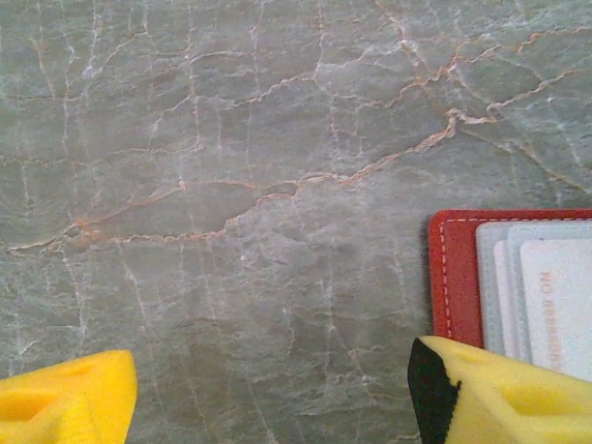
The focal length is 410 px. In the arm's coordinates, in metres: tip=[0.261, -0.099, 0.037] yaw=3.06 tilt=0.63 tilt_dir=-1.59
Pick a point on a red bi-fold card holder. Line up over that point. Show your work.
Red bi-fold card holder: pixel (451, 229)
Where the gripper would land: (277, 341)
Offset right in the image ≈ 0.052 m
Offset up in the image ≈ 0.032 m
Image right, in the arm's axes = (cos(yaw), sin(yaw)) = (cos(3.06), sin(3.06)) = (-0.997, 0.082)
Image up, in the arm's axes = (-sin(yaw), cos(yaw)) = (-0.082, -0.997)
Move = offset right × image right + offset up × image up = 0.052 × (-0.997, 0.082) + 0.032 × (-0.082, -0.997) = (-0.054, -0.028) m
Target = tip + move = (0.261, -0.099) + (-0.054, -0.028) = (0.207, -0.127) m
Length of the move = √((-0.054)² + (-0.028)²) = 0.061 m
Lined up to begin with (within 0.02 m)? 0.061 ≥ 0.02, so no
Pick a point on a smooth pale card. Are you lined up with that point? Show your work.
Smooth pale card: pixel (562, 269)
Where the gripper would land: (277, 341)
Offset right in the image ≈ 0.077 m
Offset up in the image ≈ 0.020 m
Image right, in the arm's axes = (cos(yaw), sin(yaw)) = (cos(3.06), sin(3.06)) = (-0.997, 0.082)
Image up, in the arm's axes = (-sin(yaw), cos(yaw)) = (-0.082, -0.997)
Move = offset right × image right + offset up × image up = 0.077 × (-0.997, 0.082) + 0.020 × (-0.082, -0.997) = (-0.078, -0.014) m
Target = tip + move = (0.261, -0.099) + (-0.078, -0.014) = (0.183, -0.113) m
Length of the move = √((-0.078)² + (-0.014)²) = 0.079 m
Lined up (within 0.02 m)? 0.079 ≥ 0.02, so no
